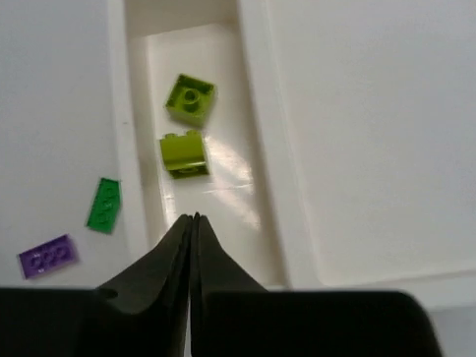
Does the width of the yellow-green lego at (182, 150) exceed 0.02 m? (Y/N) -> Y
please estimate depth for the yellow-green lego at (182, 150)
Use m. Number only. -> 0.278
